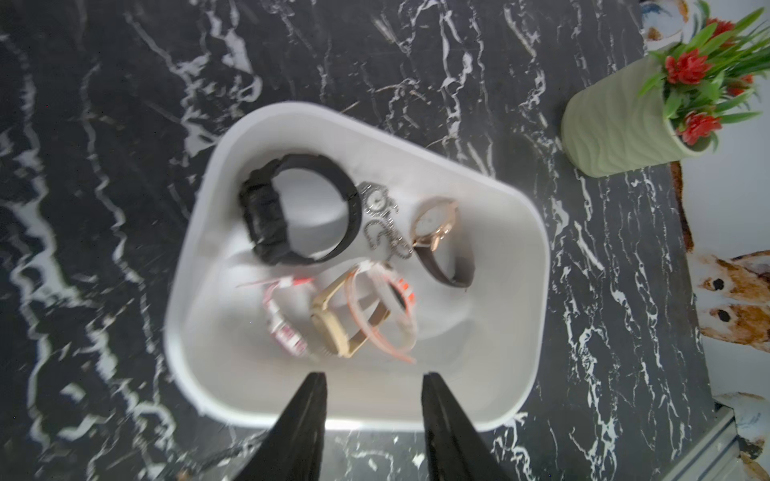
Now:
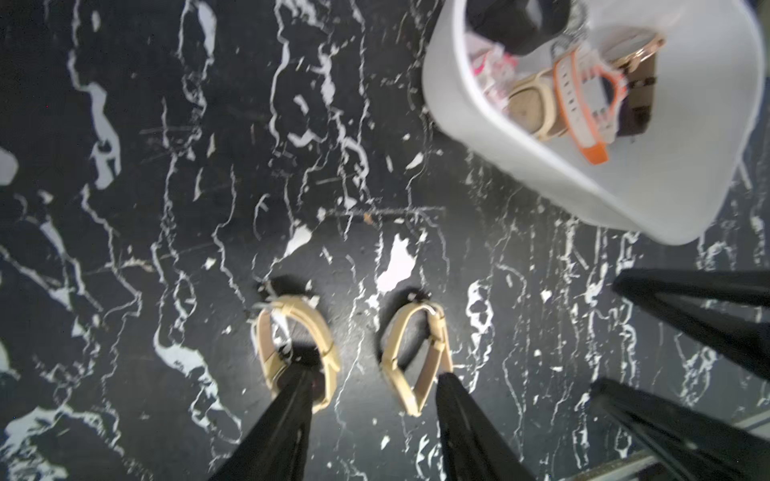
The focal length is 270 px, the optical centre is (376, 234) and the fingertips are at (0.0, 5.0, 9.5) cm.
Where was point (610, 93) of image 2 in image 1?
[401, 300]
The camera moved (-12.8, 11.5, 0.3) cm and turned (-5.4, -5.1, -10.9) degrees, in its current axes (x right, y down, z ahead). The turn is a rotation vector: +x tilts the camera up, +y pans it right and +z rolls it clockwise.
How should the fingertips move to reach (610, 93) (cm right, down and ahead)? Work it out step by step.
Match in image 1: (401, 300)
Lens distortion: small
With the camera's turn undone = (401, 300) rotated by (5.4, 5.1, 10.9) degrees = (414, 280)
Disparity in x = 414 - 610 = -196 px
Pixels from centre = 414 - 376 = 38 px
Depth = (focal length * move right - pixels from centre * move ahead) / disparity = (270 * (-12.8) - 38 * 0.3) / (-196) = (-3456 - 11.4) / (-196) = -3467.4 / (-196) = 17.7 cm
Right of the camera: about 15.4 cm
Down from the camera: about -8.7 cm
Offset = (right, down, depth) - fingertips = (15.4, -8.7, 17.7) - (0.0, 5.0, 9.5) = (15.4, -13.7, 8.2) cm
Would the fingertips close on that exact spot? no
